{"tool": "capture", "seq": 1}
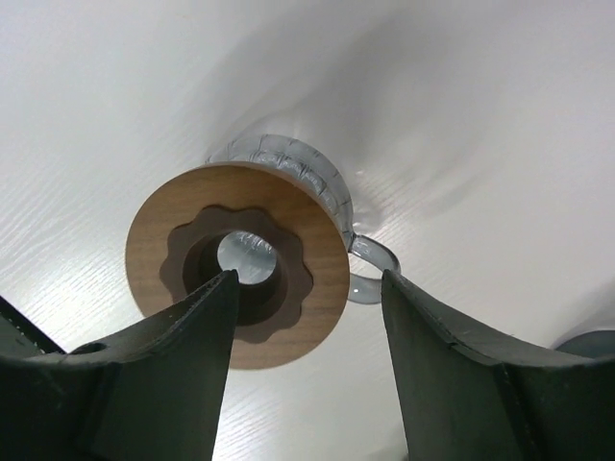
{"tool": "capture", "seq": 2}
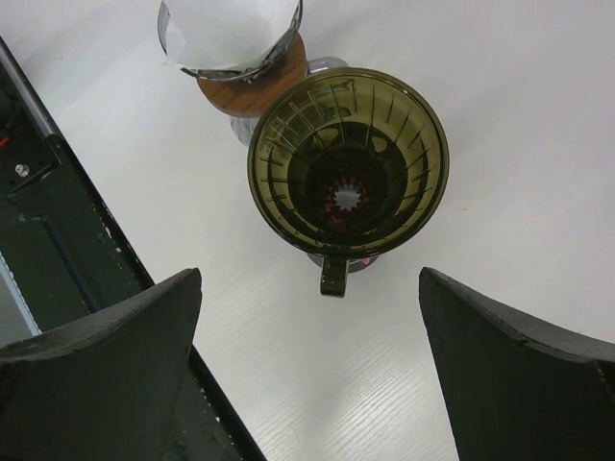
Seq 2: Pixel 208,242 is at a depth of 41.2 centimeters.
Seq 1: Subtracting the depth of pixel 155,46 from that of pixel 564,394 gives -18.5 centimeters.
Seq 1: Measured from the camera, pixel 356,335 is 29.5 centimeters away.
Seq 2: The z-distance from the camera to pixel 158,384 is 10.7 centimeters.
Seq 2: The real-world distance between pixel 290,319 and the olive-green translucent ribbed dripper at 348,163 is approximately 19.1 centimeters.
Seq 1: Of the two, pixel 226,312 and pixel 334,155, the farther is pixel 334,155.
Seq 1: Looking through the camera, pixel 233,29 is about 22.5 centimeters away.
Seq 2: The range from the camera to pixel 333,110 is 22.9 centimeters.
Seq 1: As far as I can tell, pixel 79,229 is 27.8 centimeters from the camera.
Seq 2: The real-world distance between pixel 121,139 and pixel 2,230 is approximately 17.2 centimeters.
